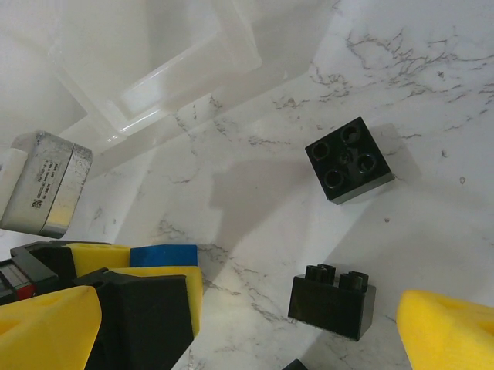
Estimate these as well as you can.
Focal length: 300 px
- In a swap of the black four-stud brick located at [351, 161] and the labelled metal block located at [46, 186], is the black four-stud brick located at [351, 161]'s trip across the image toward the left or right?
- Left.
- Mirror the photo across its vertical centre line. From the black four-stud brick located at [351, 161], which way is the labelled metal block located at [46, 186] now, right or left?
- Right.
